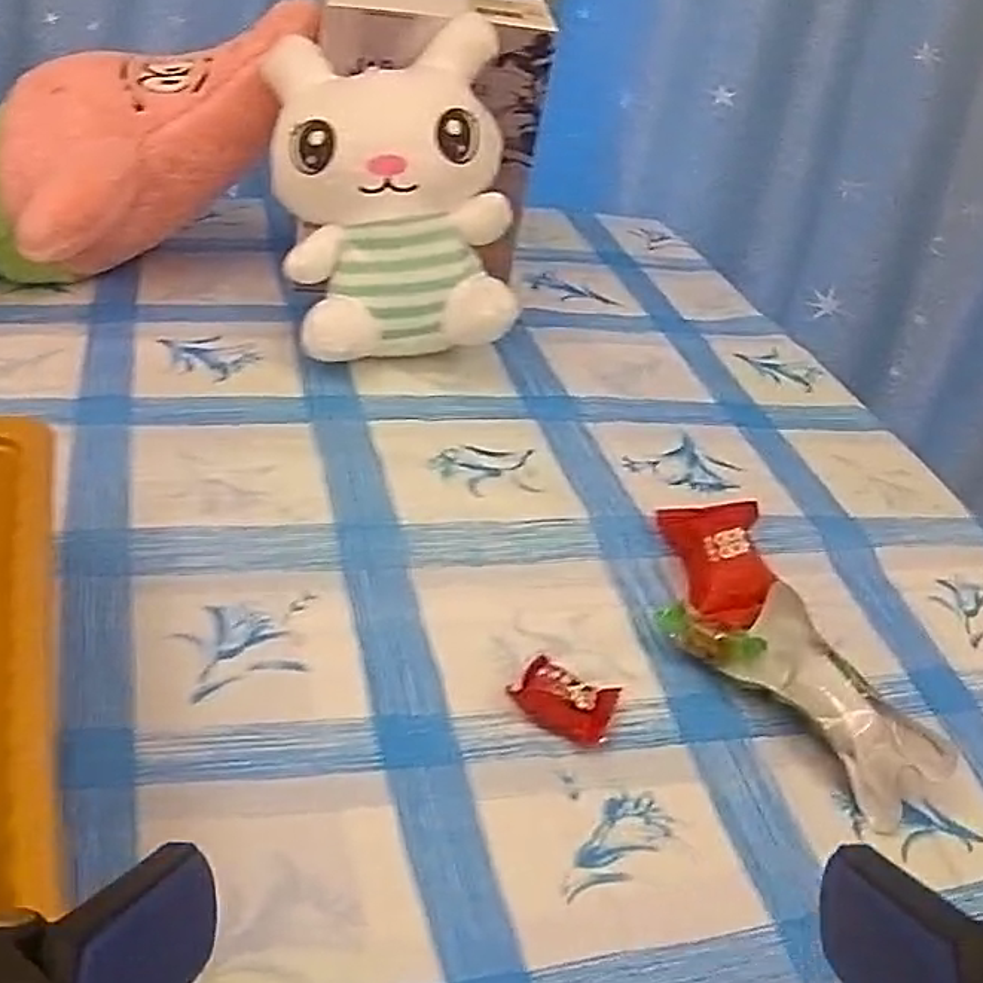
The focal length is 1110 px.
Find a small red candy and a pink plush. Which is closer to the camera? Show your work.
Small red candy: at (564, 695), depth ≈ 41.2 cm
Pink plush: at (118, 147), depth ≈ 56.6 cm
Depths: 41.2 < 56.6
Closer: small red candy
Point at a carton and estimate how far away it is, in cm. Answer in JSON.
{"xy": [527, 88], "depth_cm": 60.6}
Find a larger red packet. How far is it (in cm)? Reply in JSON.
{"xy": [717, 555], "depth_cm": 48.7}
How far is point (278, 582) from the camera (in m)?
0.453
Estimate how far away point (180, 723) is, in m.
0.386
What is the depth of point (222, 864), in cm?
34.3
